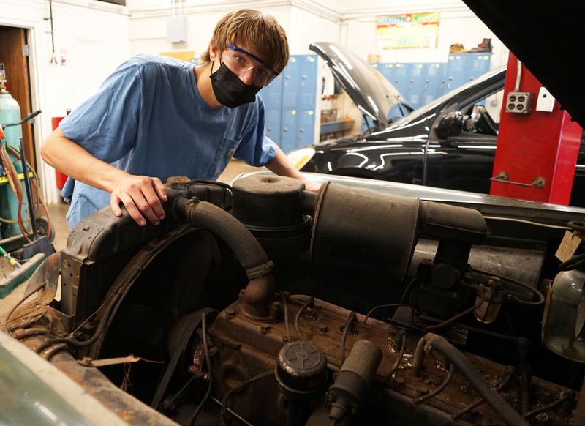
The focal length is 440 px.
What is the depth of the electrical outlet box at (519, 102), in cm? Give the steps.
Edges: (506, 102), (532, 102)
True span ≈ 15.8 cm
Span in the image = 532 - 506 = 26 px
Distance = focal length × true span / span in the image = 440 × 15.8 / 26 = 267.4 cm
